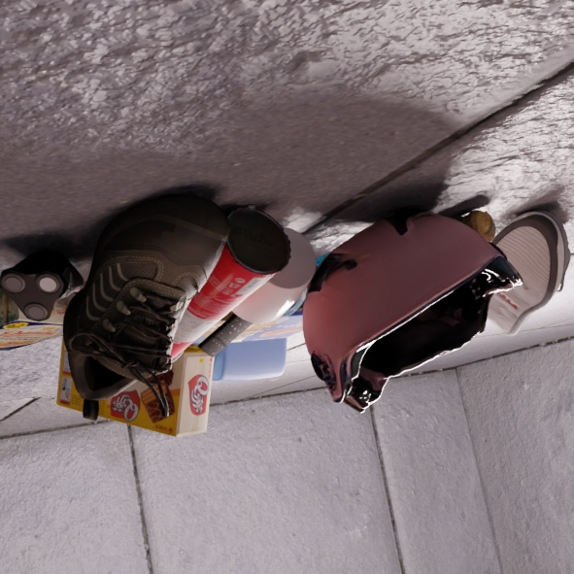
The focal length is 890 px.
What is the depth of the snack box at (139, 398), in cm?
119.6
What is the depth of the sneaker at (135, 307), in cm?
76.3
